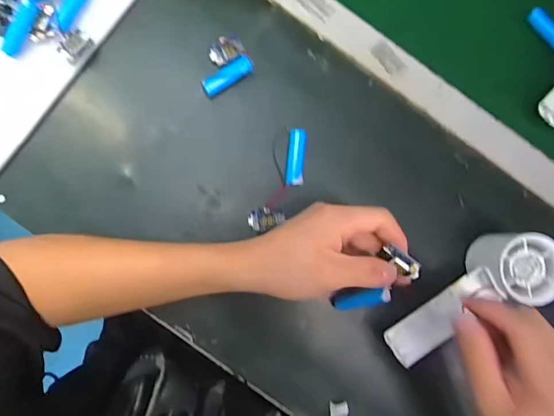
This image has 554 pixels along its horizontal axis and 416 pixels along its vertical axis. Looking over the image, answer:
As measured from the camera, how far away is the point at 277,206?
380 mm

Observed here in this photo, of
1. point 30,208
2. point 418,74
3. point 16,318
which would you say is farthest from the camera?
point 418,74

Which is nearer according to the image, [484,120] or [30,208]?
[30,208]

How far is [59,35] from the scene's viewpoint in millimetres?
356

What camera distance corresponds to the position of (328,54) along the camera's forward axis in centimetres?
39.7

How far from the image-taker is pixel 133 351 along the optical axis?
441 millimetres

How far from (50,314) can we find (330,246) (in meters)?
0.21

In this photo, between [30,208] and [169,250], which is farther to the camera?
[30,208]

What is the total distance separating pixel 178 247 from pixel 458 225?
266mm

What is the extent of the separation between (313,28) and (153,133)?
0.609 ft

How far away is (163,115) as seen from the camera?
40.1 centimetres

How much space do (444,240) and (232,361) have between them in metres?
0.23

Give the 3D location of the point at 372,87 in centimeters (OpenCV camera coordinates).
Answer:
(9.1, -11.6, 40.2)

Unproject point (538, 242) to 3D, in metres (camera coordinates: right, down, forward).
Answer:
(0.218, 0.029, 0.357)

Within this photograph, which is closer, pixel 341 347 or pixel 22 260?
pixel 22 260

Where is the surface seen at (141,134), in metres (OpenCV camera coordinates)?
(-0.134, -0.072, 0.399)

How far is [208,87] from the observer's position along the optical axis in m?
0.37

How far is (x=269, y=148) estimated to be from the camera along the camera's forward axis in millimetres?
392

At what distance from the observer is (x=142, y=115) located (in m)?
0.40

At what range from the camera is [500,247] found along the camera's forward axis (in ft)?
1.17

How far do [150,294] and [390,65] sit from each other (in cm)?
30.6

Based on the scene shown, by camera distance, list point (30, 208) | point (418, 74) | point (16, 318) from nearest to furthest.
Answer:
1. point (16, 318)
2. point (30, 208)
3. point (418, 74)

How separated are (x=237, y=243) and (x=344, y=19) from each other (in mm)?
242
